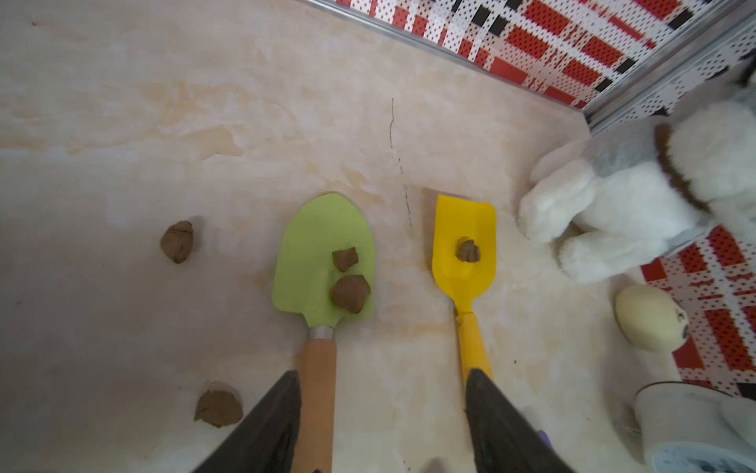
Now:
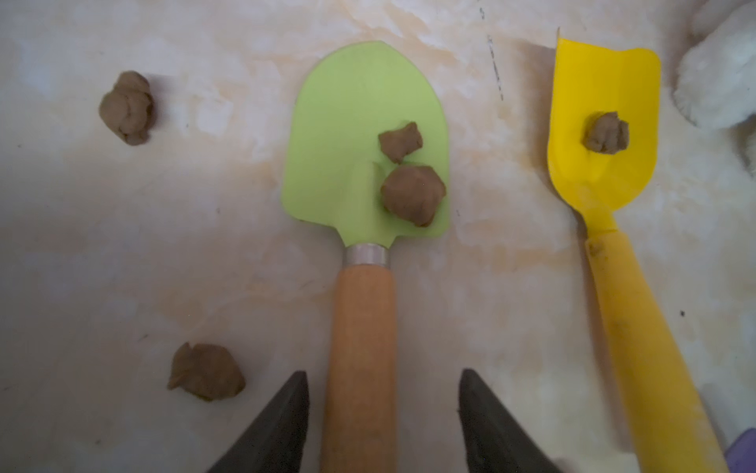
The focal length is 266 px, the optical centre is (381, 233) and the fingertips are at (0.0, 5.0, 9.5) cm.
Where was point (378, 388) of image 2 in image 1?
[326, 409]
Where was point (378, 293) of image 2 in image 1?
[327, 356]
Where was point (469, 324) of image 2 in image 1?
[382, 373]
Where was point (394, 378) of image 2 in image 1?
[334, 406]
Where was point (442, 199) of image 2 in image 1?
[368, 295]
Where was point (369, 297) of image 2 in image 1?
[321, 359]
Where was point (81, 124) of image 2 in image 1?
[146, 249]
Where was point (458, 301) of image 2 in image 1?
[376, 358]
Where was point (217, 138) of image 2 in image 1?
[230, 257]
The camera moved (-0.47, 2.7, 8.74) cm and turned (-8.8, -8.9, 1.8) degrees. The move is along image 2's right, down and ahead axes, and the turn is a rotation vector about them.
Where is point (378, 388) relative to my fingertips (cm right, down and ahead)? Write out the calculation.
In image 1: (326, 409)
Lens distortion: small, but non-square pixels can throw off triangulation
Depth by eye ≈ 8.2 cm
Right of the camera ≈ -0.1 cm
Down from the camera ≈ 4.5 cm
From the fingertips = (right, down, depth) - fingertips = (-0.1, 4.5, 8.2) - (0.0, 5.0, 9.5) = (-0.1, -0.5, -1.3) cm
Between the fingers? maybe
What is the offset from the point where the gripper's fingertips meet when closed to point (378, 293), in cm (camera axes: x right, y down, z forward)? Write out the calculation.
In image 1: (327, 356)
Lens distortion: small, but non-square pixels can throw off triangulation
Depth by eye ≈ 9.4 cm
Right of the camera = (x - centre x) × depth / focal length = (378 - 381) × 9.4 / 266 = -0.1 cm
Down from the camera = (y - centre y) × depth / focal length = (293 - 233) × 9.4 / 266 = 2.1 cm
From the fingertips = (right, down, depth) - fingertips = (-0.1, 2.1, 9.4) - (0.0, 5.0, 9.5) = (-0.1, -2.9, -0.1) cm
Between the fingers? no
